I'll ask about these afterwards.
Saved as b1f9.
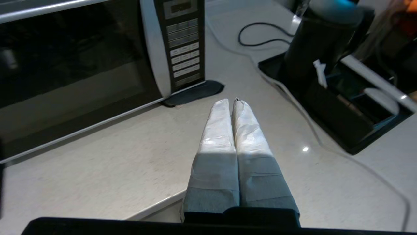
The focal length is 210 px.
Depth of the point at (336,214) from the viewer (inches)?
16.1 inches
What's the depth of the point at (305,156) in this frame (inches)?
18.7 inches
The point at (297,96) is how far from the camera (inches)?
22.0 inches
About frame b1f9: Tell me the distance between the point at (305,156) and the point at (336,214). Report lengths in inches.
5.0 inches
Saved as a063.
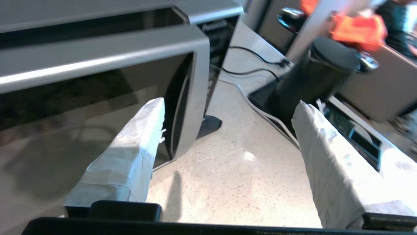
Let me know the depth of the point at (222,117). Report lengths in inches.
21.5 inches
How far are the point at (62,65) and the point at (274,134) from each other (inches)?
19.2 inches
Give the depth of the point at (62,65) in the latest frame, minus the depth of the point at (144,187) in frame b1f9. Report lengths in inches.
-10.2 inches
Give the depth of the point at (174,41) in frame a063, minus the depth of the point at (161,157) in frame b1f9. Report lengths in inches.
-10.3 inches
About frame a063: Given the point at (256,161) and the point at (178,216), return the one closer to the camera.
the point at (178,216)
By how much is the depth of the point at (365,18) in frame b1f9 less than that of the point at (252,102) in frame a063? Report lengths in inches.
6.0 inches
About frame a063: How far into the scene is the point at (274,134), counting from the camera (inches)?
21.6 inches
